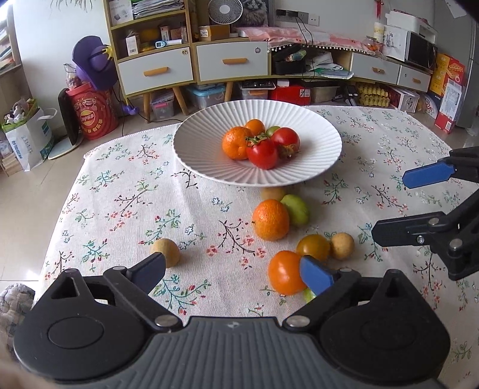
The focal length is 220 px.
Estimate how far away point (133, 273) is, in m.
0.09
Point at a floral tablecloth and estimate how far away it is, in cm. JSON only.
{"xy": [125, 209], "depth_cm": 24.1}
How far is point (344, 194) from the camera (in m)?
0.23
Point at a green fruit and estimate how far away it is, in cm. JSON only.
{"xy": [296, 209], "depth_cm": 19.8}
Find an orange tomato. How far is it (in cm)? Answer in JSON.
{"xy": [284, 272], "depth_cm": 15.5}
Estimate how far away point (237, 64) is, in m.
0.95
